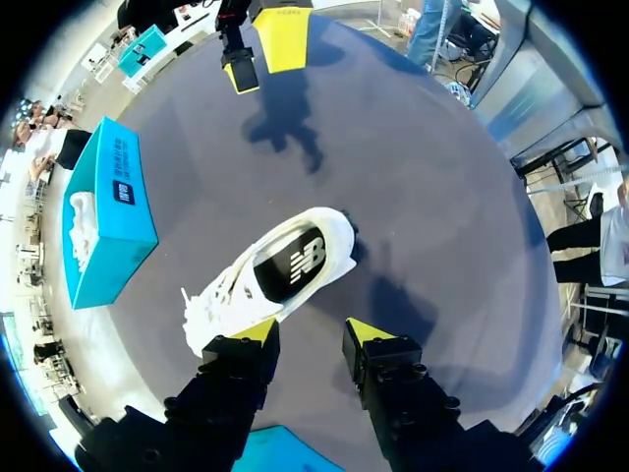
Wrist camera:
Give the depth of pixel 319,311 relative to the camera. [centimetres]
About 27.4 centimetres
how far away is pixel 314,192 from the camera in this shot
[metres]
About 0.289 metres
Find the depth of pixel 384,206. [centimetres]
About 27.5 centimetres
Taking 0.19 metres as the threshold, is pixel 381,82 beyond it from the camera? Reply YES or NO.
YES
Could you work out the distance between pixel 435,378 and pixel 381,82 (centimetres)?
About 53.2 centimetres
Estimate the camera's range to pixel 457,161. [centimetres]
About 26.5 centimetres
